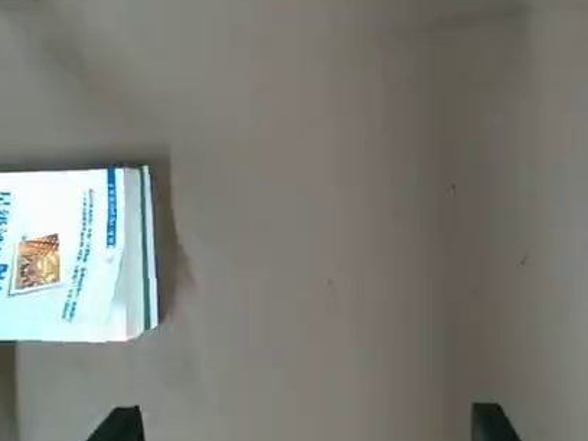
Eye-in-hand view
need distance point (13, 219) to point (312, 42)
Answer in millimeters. 345 millimeters
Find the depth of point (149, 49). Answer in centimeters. 60.0 centimeters
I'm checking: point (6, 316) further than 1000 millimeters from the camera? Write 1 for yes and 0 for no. 0
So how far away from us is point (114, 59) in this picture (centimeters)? 60.7 centimeters
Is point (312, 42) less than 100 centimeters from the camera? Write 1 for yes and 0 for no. 1
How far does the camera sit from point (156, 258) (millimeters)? 605 millimeters
